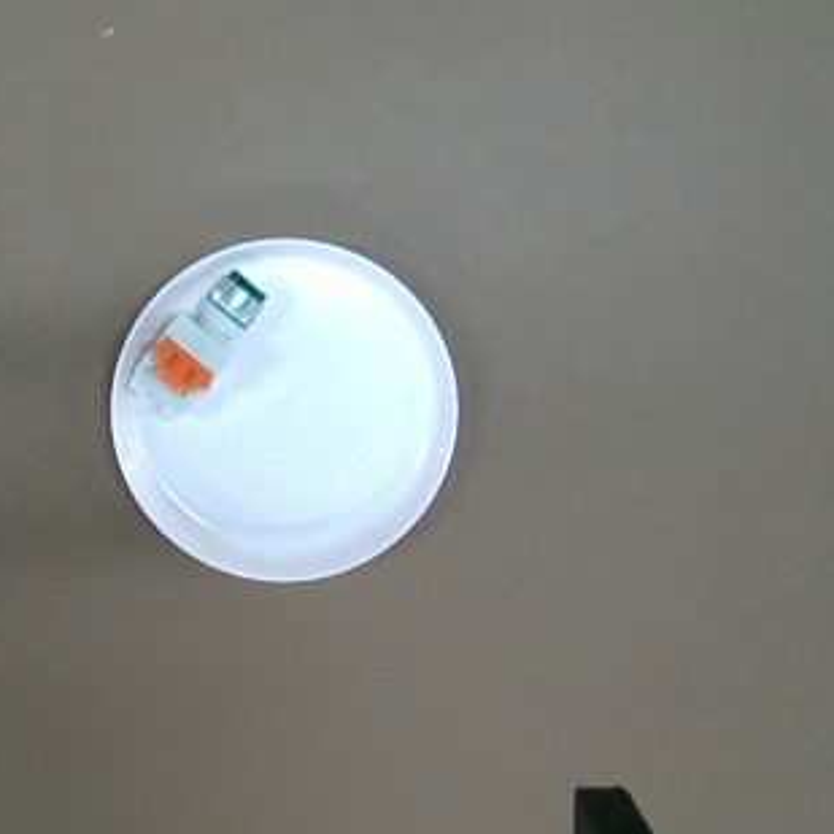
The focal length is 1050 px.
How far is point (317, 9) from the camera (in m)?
0.54
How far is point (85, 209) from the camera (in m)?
0.55
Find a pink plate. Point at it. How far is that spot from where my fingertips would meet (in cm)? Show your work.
Where the fingertips would meet: at (266, 811), depth ≈ 16.4 cm
Pink plate: at (333, 495), depth ≈ 57.9 cm
Forward = object depth - fingertip depth = 57.9 - 16.4 = 41.5 cm
Right of the fingertips ≈ 1.0 cm
Down from the fingertips ≈ -2.4 cm
Distance = √(forward² + right² + down²) = √(41.5² + 1.0² + (-2.4)²) = 41.6 cm
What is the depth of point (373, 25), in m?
0.54
